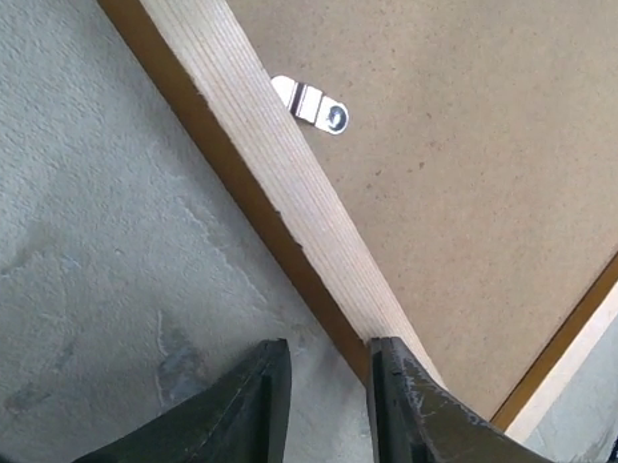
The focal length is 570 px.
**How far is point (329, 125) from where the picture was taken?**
That's 14.1 cm.

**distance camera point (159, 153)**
Roughly 12.8 cm.

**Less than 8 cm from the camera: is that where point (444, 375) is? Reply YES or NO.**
NO

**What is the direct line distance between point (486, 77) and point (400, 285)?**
Close to 6.7 cm.

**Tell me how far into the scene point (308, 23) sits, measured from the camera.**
Looks like 13.5 cm.

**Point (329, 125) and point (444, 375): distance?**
It's about 9.0 cm.

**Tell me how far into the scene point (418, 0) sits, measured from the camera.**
It's about 15.0 cm away.

